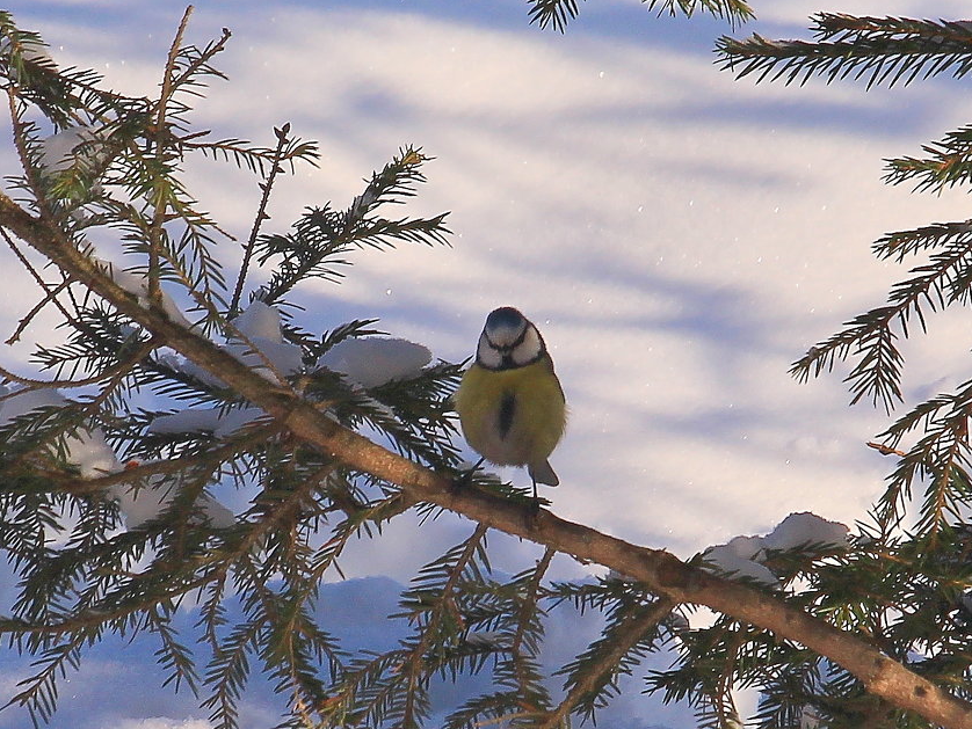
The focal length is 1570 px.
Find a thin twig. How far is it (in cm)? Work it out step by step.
Position in the image: (260, 216)
Edges: (229, 316), (285, 123)
Size in the image = sqrt((285 - 229)^2 + (316 - 123)^2) = 201 px
Physical size ≈ 10.0 cm
Distance from the camera = focal length * physical size / size in the image = 1570 * 10.0 / 201 = 78.1 cm
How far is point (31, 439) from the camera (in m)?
0.786
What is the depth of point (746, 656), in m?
0.870
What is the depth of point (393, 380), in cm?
87.5
